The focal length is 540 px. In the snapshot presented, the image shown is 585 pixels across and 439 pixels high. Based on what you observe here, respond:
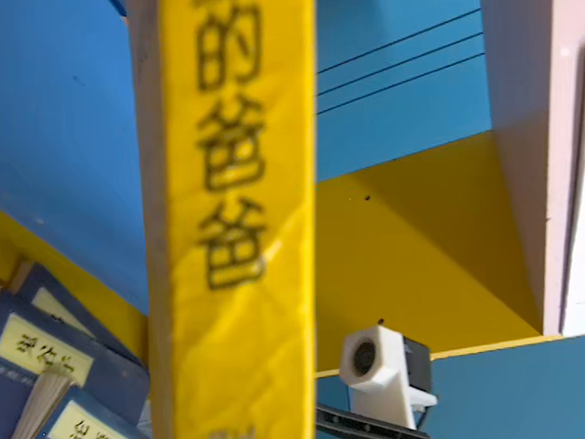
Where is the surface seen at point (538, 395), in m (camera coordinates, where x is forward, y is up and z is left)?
(0.757, -0.233, -0.339)

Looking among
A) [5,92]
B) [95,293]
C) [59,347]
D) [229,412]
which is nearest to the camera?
[229,412]

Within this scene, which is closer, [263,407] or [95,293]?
[263,407]

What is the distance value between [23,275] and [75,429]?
124 mm

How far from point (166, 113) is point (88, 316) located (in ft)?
1.511

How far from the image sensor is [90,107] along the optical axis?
364mm

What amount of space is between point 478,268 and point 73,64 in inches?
13.82

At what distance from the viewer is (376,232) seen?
21.11 inches

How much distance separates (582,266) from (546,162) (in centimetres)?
9.3

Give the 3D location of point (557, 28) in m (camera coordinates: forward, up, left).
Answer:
(0.222, 0.064, -0.097)

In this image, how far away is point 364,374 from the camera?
31.7 centimetres

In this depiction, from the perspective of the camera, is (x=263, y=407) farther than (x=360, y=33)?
No

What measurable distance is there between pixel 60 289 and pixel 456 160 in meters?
0.382

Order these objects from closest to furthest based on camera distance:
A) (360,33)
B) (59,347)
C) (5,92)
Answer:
1. (5,92)
2. (59,347)
3. (360,33)

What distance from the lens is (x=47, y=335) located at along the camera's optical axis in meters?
0.414

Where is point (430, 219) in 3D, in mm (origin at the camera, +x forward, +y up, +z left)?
(522, -4, -125)

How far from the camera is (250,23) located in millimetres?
52

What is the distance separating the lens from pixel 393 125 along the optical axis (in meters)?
0.857

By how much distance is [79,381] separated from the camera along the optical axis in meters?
0.435

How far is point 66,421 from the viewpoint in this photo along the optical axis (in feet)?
1.305

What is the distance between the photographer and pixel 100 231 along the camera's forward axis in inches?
13.34

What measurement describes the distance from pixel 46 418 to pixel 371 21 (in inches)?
21.70
